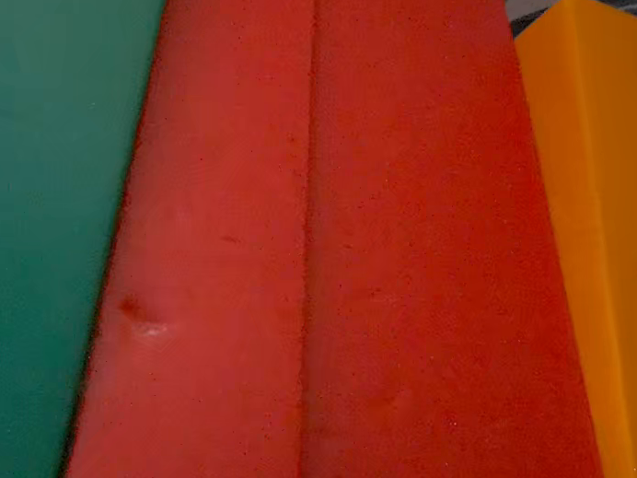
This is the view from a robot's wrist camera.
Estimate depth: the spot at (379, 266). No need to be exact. about 14cm
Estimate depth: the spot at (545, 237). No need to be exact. about 17cm
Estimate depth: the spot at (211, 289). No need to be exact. about 12cm
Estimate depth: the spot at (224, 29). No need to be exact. about 14cm
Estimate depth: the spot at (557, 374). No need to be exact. about 15cm
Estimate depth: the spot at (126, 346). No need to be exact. about 11cm
